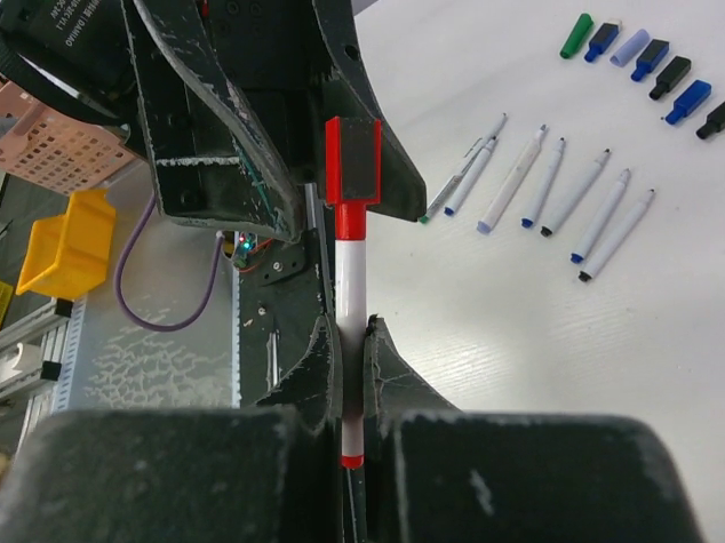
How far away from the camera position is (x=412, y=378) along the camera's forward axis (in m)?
0.093

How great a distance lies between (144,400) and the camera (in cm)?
55.8

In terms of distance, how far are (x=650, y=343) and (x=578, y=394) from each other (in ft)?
0.194

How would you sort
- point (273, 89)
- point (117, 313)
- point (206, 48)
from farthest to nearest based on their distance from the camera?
1. point (117, 313)
2. point (273, 89)
3. point (206, 48)

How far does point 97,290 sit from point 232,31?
67.2 cm

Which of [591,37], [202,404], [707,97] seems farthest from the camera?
[202,404]

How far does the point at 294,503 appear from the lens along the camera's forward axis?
35mm

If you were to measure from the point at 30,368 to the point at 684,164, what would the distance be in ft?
3.002

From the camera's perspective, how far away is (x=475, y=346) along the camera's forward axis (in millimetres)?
365

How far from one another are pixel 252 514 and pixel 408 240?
412 mm

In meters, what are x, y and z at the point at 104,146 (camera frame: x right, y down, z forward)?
(-0.448, -0.217, 0.769)

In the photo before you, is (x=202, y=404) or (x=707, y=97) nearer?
(x=707, y=97)

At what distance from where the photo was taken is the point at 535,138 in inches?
15.46

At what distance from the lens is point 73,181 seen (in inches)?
32.85

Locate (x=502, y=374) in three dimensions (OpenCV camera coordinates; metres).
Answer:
(0.109, 0.080, 0.345)

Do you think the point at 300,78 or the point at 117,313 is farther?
the point at 117,313

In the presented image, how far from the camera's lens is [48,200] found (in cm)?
323.3

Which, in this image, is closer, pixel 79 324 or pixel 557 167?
pixel 557 167

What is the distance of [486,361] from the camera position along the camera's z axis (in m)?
0.355

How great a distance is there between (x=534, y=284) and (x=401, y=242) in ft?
0.444

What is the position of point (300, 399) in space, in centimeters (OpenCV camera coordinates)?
(-1.1, 2.3, 8.1)

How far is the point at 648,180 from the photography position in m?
0.337

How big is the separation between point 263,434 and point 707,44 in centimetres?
46.3
